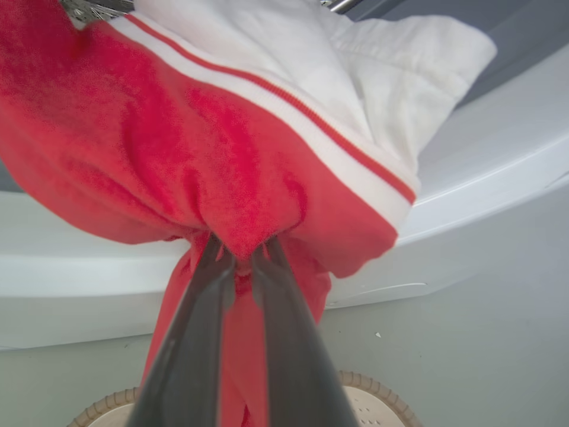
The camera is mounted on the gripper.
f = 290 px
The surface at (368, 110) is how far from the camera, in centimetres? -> approximately 11.1 cm
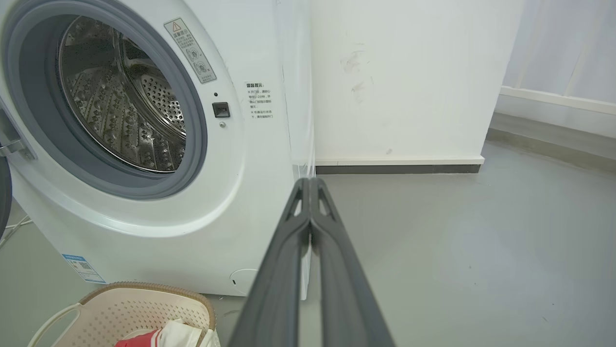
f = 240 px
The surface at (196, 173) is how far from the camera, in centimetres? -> approximately 41.7 cm
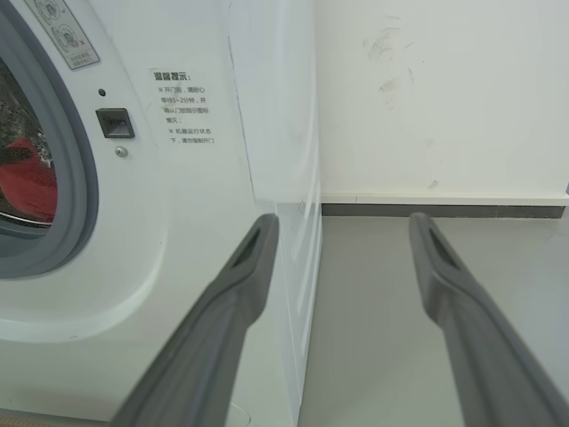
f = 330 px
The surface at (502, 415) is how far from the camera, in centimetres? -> approximately 5.3 cm
